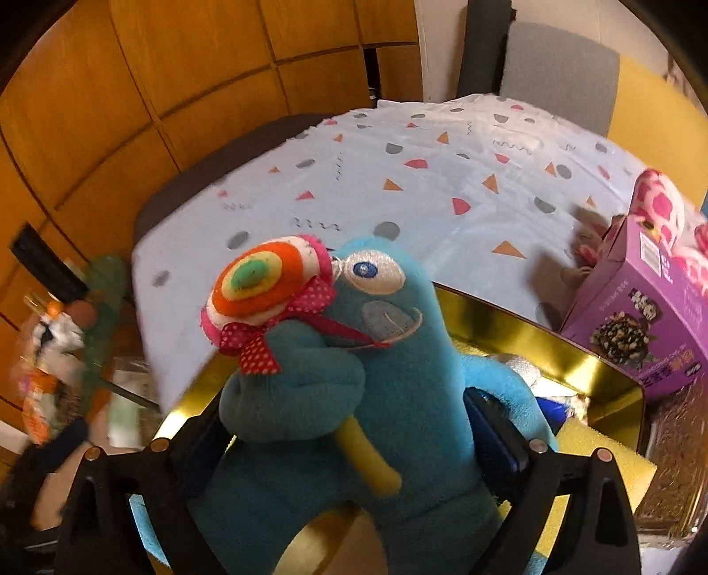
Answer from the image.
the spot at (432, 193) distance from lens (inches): 11.2
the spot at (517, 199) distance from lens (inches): 10.1
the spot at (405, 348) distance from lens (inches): 3.2
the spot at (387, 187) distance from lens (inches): 12.1
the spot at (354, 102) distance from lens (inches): 32.6
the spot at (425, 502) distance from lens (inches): 2.6
